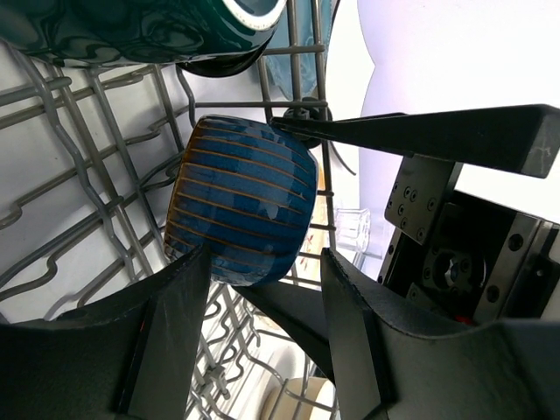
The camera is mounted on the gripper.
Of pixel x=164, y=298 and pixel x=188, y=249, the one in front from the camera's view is pixel x=164, y=298.
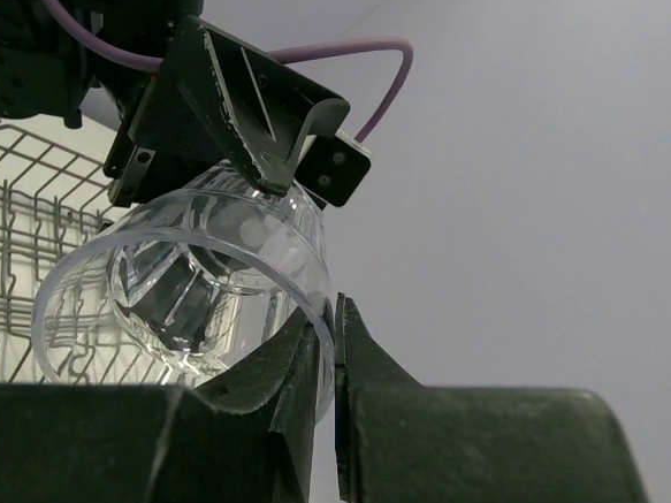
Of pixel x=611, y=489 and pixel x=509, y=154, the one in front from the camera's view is pixel x=611, y=489.
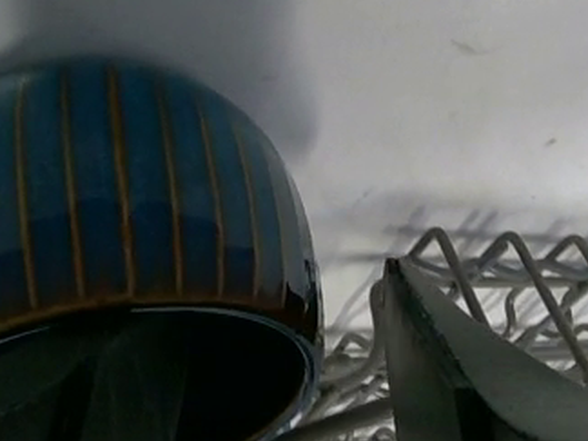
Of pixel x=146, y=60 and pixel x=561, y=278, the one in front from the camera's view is pixel x=146, y=60.
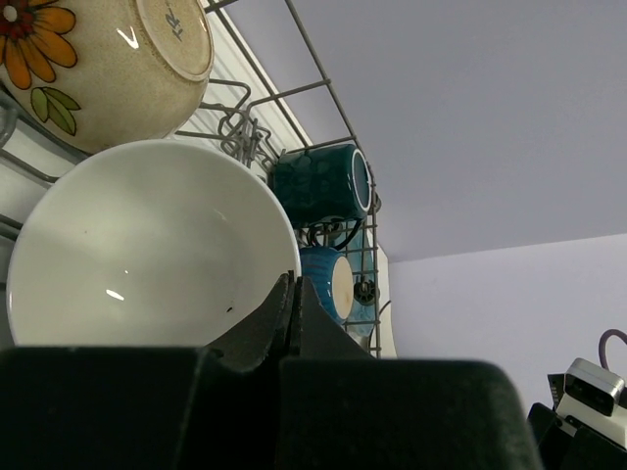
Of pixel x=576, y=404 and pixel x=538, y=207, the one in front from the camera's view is pixel x=576, y=404.
